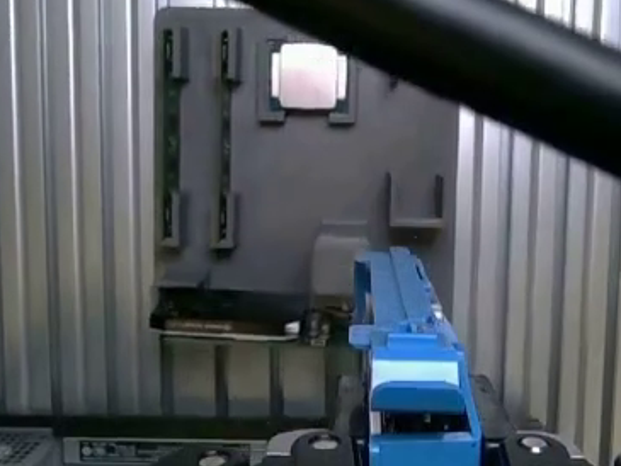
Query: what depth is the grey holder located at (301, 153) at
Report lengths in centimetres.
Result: around 45.8 cm
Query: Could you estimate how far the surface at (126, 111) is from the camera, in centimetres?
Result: around 47.0 cm
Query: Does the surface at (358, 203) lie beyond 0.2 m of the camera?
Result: yes
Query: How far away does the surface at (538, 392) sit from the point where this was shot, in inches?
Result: around 18.8 in
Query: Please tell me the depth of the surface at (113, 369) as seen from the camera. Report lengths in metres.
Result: around 0.494 m
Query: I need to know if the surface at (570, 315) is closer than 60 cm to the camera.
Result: yes
